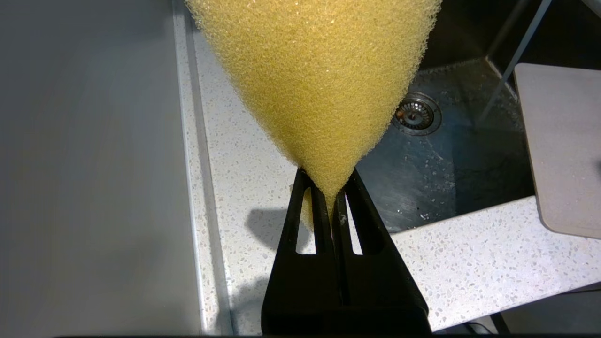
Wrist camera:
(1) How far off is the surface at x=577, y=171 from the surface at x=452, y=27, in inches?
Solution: Around 17.8 in
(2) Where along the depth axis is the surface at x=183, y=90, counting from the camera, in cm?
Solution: Around 37.0 cm
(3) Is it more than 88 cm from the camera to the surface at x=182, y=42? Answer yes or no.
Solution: No
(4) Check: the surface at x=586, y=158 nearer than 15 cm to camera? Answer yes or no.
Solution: No
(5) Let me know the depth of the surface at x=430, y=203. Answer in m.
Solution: Around 0.572 m
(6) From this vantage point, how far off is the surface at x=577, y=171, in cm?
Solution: Around 35.6 cm
